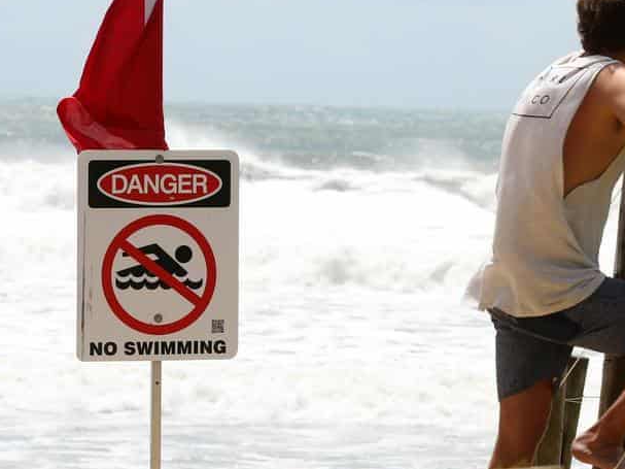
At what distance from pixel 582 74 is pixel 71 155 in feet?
202

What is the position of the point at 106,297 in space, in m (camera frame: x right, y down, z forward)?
(-0.72, 0.22, 10.44)

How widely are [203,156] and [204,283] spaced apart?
459mm

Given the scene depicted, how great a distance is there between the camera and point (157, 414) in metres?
10.4

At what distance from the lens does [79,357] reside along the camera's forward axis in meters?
10.2

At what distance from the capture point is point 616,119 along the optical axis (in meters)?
8.31

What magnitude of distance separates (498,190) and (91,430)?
12951 mm

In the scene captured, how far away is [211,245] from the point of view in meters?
10.6

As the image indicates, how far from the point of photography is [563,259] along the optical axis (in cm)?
843

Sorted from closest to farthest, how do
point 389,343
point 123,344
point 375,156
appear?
point 123,344
point 389,343
point 375,156

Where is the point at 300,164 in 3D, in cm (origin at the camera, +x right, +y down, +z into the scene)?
(-30, -167, 7094)

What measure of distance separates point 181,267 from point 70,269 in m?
28.9

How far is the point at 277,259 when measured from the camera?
1592 inches

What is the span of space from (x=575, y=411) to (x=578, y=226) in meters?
4.48

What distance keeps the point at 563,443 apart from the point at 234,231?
282 cm

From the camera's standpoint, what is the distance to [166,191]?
10.6 metres

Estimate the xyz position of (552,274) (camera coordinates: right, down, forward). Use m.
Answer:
(0.68, 0.11, 8.38)

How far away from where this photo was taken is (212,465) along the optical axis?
19.2m

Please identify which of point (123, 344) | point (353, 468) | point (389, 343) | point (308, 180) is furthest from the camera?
point (308, 180)

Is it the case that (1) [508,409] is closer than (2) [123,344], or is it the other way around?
(1) [508,409]

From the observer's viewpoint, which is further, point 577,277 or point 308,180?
point 308,180

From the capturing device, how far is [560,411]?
12.1 m
